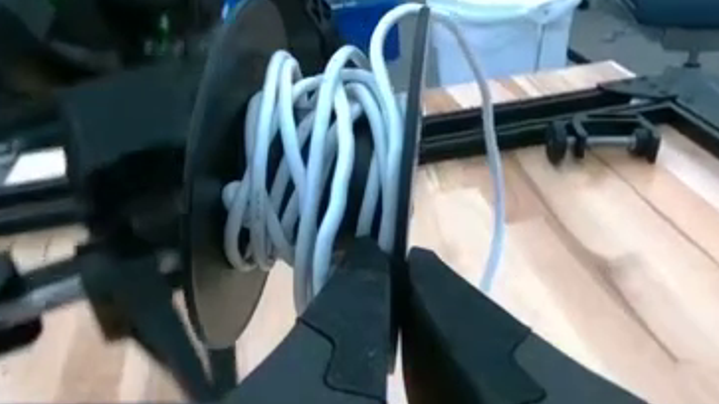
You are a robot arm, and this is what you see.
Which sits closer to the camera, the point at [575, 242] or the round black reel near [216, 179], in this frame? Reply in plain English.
The nearer one is the round black reel near [216, 179].

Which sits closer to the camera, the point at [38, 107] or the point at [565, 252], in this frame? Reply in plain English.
The nearer one is the point at [38, 107].

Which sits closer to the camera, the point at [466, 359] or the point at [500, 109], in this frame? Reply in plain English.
The nearer one is the point at [466, 359].

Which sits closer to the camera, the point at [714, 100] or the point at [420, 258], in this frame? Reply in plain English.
The nearer one is the point at [420, 258].

